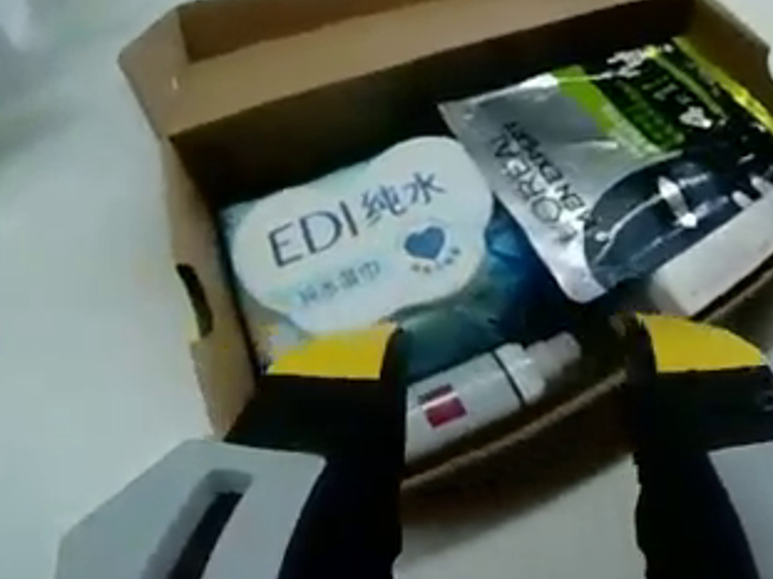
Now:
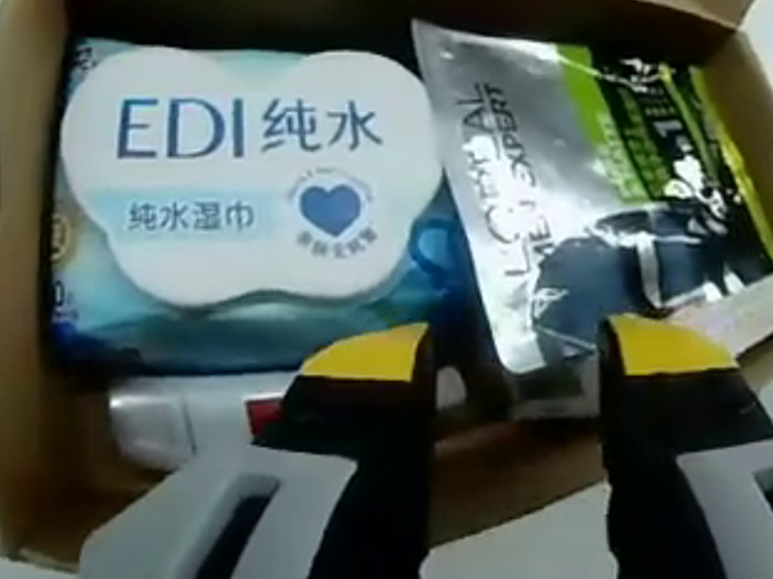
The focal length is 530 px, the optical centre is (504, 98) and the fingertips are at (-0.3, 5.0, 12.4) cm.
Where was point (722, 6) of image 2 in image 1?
out of view
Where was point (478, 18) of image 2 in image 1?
[488, 78]
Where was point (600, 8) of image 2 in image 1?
[579, 28]
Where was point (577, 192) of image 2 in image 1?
[599, 169]
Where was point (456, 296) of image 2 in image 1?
[531, 270]
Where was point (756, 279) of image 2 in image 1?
out of view
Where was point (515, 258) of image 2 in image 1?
[563, 229]
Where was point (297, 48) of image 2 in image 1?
[367, 155]
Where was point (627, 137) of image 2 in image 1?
[631, 114]
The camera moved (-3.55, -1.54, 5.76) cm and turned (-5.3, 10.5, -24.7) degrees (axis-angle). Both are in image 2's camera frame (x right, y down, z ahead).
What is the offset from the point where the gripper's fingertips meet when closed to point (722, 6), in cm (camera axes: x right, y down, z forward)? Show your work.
Match in image 1: out of view, so can't triangulate
Depth ≈ 26.2 cm
Right of the camera ≈ 11.6 cm
Down from the camera ≈ -4.9 cm
From the fingertips = (right, down, depth) - fingertips = (11.6, -4.9, 26.2) - (-0.3, 5.0, 12.4) = (11.9, -9.9, 13.8) cm
Between the fingers? no
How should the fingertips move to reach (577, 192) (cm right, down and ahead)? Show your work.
Match in image 1: (599, 169)
Lens distortion: small
With the camera's turn undone = (599, 169) rotated by (5.3, -10.5, 24.7) degrees = (476, 132)
Shift in x = 476 - 577 = -101 px
Pixels from centre = 476 - 504 = -28 px
Depth = (focal length · move right - pixels from centre · move ahead) / shift = (530 · (-3.55) - (-28) · 5.76) / (-101) = (-1881.5 - (-161.28)) / (-101) = -1720.22 / (-101) = 17.0 cm
Right of the camera = (x - centre x) · depth / focal length = (577 - 504) · 17.0 / 530 = 2.3 cm
Down from the camera = (y - centre y) · depth / focal length = (192 - 98) · 17.0 / 530 = 3.0 cm
From the fingertips = (right, down, depth) - fingertips = (2.3, 3.0, 17.0) - (-0.3, 5.0, 12.4) = (2.6, -2.0, 4.6) cm
Between the fingers? no
